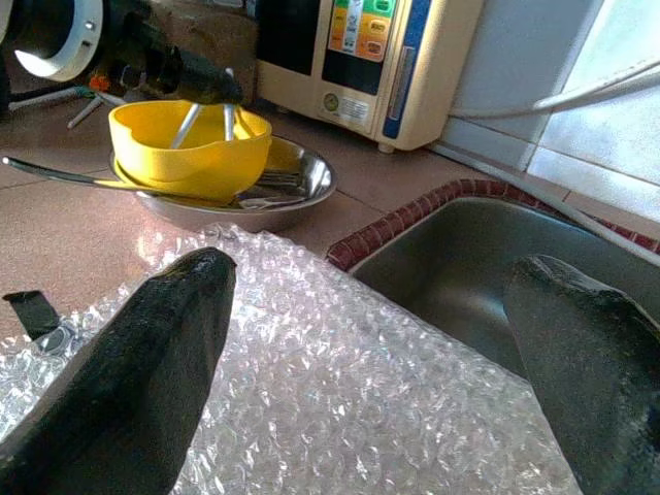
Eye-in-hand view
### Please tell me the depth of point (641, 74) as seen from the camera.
Roughly 421 mm from the viewpoint.

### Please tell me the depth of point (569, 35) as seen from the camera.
Roughly 449 mm from the viewpoint.

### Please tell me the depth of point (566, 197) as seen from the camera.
Roughly 471 mm from the viewpoint.

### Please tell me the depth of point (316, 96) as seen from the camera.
Roughly 464 mm from the viewpoint.

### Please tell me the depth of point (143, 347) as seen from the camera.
Roughly 61 mm from the viewpoint.

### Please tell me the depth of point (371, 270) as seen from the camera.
Roughly 320 mm from the viewpoint.

